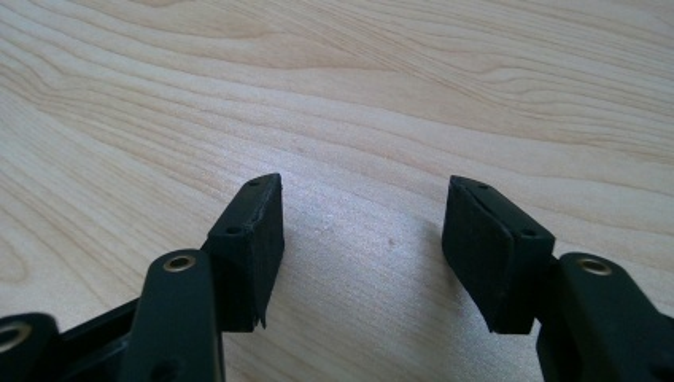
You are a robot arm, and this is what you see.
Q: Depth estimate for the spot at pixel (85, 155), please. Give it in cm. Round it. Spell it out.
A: Thirteen centimetres.
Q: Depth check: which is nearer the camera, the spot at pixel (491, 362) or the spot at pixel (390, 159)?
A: The spot at pixel (491, 362).
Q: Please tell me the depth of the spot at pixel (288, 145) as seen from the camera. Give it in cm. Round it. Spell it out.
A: Thirteen centimetres.
